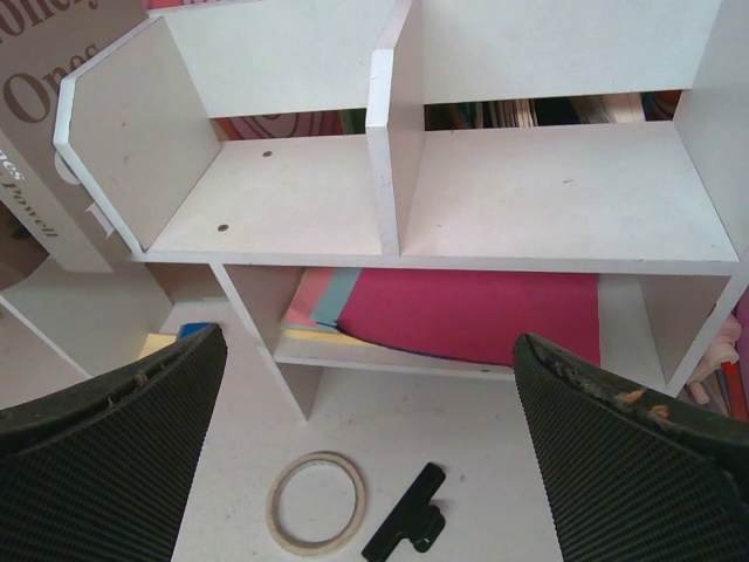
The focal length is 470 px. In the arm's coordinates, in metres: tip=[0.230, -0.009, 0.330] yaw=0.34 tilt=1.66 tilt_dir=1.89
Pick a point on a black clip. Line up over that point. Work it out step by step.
Black clip: at (417, 521)
Where the gripper would land: (397, 449)
Gap right in the picture ≈ -0.009 m (as if seen from straight overhead; perspective puts the point's pixel right of the landing spot)
Gap up in the picture ≈ 0.044 m (as if seen from straight overhead; perspective puts the point's pixel below the landing spot)
Picture right, in the arm's axes = (cos(yaw), sin(yaw)) = (cos(0.34), sin(0.34)) = (0.943, 0.333)
Picture up, in the arm's axes = (-sin(yaw), cos(yaw)) = (-0.333, 0.943)
Move = gap right · picture right + gap up · picture up = -0.009 · (0.943, 0.333) + 0.044 · (-0.333, 0.943) = (-0.023, 0.038) m
Target = tip + move = (0.230, -0.009) + (-0.023, 0.038) = (0.207, 0.029) m
Length of the move = √((-0.023)² + 0.038²) = 0.044 m
Already lined up (within 0.02 m)? 0.044 ≥ 0.02, so no
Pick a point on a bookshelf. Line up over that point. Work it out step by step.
Bookshelf: at (636, 204)
Where the gripper would land: (397, 449)
Gap right in the picture ≈ 0.153 m
Gap up in the picture ≈ 0.143 m
Picture right, in the arm's axes = (cos(yaw), sin(yaw)) = (cos(0.34), sin(0.34)) = (0.943, 0.333)
Picture up, in the arm's axes = (-sin(yaw), cos(yaw)) = (-0.333, 0.943)
Move = gap right · picture right + gap up · picture up = 0.153 · (0.943, 0.333) + 0.143 · (-0.333, 0.943) = (0.097, 0.186) m
Target = tip + move = (0.230, -0.009) + (0.097, 0.186) = (0.327, 0.177) m
Length of the move = √(0.097² + 0.186²) = 0.210 m
Already lined up (within 0.02 m)? 0.210 ≥ 0.02, so no
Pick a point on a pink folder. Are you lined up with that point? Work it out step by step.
Pink folder: at (451, 315)
Where the gripper would land: (397, 449)
Gap right in the picture ≈ 0.038 m
Gap up in the picture ≈ 0.165 m
Picture right, in the arm's axes = (cos(yaw), sin(yaw)) = (cos(0.34), sin(0.34)) = (0.943, 0.333)
Picture up, in the arm's axes = (-sin(yaw), cos(yaw)) = (-0.333, 0.943)
Move = gap right · picture right + gap up · picture up = 0.038 · (0.943, 0.333) + 0.165 · (-0.333, 0.943) = (-0.019, 0.168) m
Target = tip + move = (0.230, -0.009) + (-0.019, 0.168) = (0.211, 0.159) m
Length of the move = √((-0.019)² + 0.168²) = 0.169 m
Lined up (within 0.02 m)? 0.169 ≥ 0.02, so no
